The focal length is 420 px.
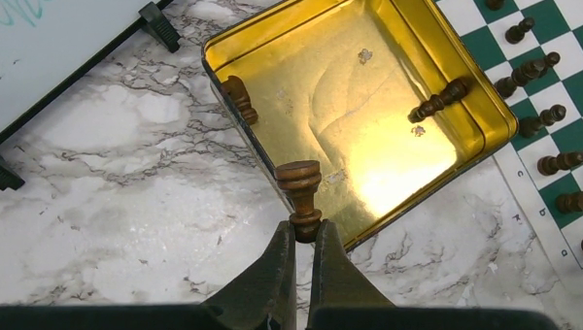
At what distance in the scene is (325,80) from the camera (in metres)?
0.34

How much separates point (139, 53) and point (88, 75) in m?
0.04

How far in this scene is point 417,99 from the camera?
1.127 feet

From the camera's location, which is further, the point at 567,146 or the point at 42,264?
the point at 567,146

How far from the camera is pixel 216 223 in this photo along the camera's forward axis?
1.053 feet

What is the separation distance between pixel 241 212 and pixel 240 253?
31 millimetres

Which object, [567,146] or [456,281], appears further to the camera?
[567,146]

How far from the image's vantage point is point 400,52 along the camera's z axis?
1.150ft

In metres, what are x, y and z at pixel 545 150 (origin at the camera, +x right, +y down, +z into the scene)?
(0.219, -0.012, 0.342)

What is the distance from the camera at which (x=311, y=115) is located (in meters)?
0.34

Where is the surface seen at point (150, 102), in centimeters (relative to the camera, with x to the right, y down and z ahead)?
(-10.8, -4.8, 33.6)

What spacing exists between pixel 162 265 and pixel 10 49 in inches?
6.73

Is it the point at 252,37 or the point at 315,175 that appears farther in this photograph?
the point at 252,37

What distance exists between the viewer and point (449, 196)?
0.33m

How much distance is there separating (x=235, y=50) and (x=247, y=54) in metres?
0.02

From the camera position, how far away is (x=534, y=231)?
0.33m

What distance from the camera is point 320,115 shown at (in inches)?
13.30

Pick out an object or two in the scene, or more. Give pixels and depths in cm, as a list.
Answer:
- gold tin [342, 85]: 34.3 cm
